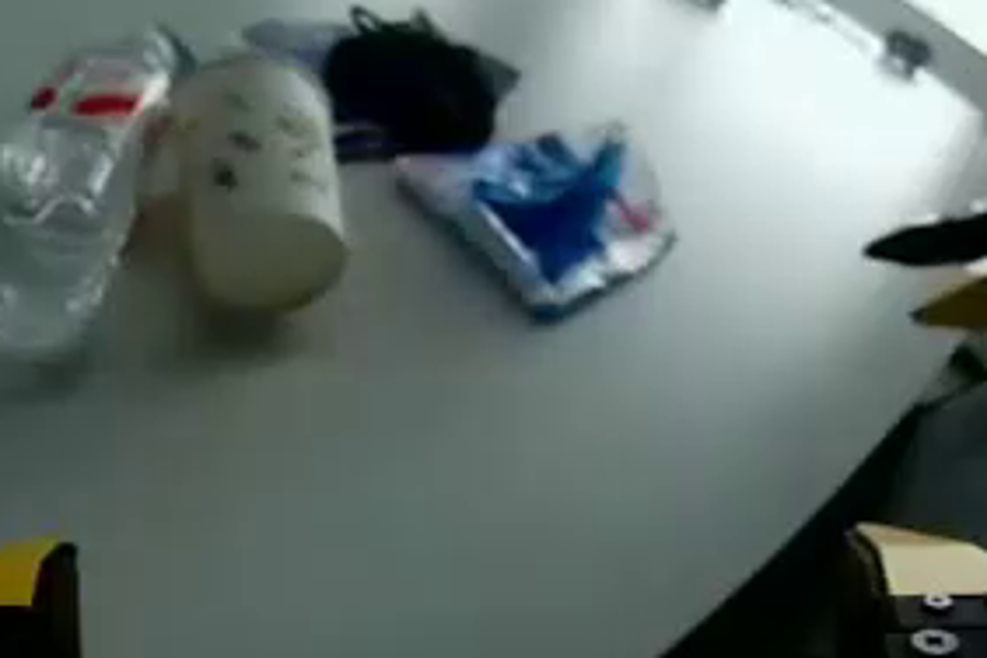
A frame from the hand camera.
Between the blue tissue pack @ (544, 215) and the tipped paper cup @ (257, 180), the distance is 0.154 meters.
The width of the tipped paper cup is 0.056 meters.
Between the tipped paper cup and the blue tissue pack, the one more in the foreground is the tipped paper cup.
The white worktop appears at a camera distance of 0.215 meters.
